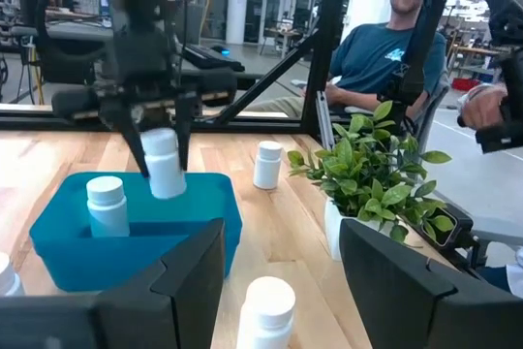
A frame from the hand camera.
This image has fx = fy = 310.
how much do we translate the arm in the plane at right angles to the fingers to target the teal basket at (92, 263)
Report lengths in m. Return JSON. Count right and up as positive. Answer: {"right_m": -0.160, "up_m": -0.115}
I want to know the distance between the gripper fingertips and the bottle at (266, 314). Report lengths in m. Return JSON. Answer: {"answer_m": 0.129}
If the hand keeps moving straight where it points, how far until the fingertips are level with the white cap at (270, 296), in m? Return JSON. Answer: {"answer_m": 0.087}
